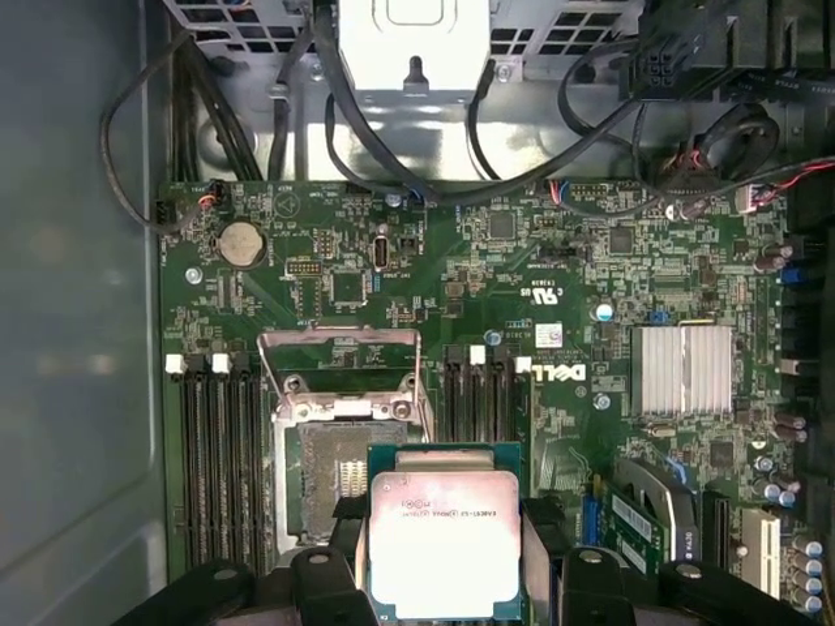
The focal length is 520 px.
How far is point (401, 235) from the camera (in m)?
0.25
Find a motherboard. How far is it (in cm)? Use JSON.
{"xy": [595, 342], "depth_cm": 25.4}
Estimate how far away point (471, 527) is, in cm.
14.4
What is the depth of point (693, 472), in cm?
25.8
